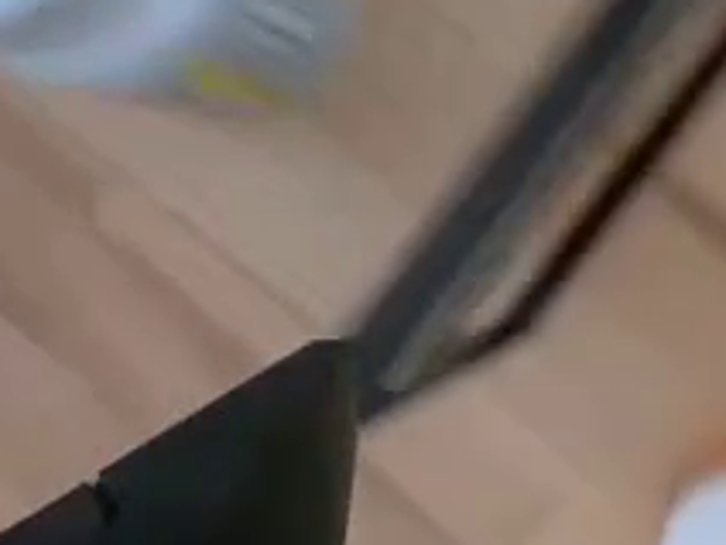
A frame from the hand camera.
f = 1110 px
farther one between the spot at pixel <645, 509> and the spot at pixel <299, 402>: the spot at pixel <645, 509>
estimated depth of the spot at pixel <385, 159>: 14.8 inches
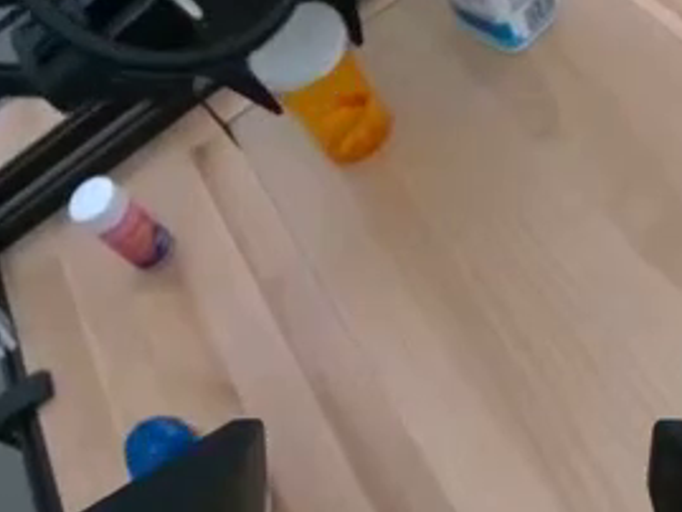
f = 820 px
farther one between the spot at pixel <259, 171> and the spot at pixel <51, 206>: the spot at pixel <51, 206>
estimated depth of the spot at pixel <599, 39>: 15.0 inches
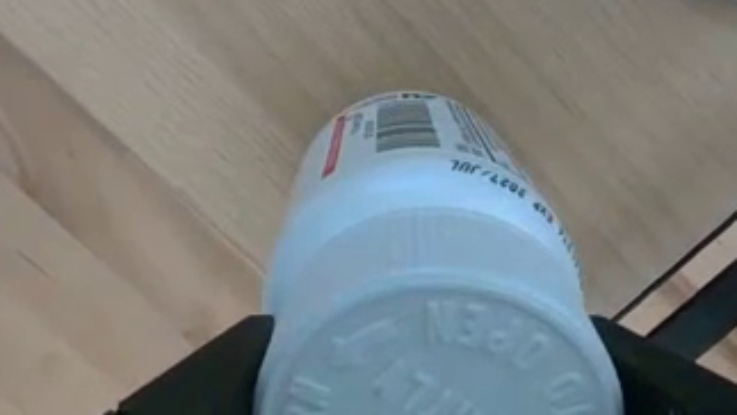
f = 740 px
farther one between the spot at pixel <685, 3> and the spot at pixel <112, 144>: the spot at pixel <112, 144>
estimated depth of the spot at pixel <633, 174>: 7.0 inches
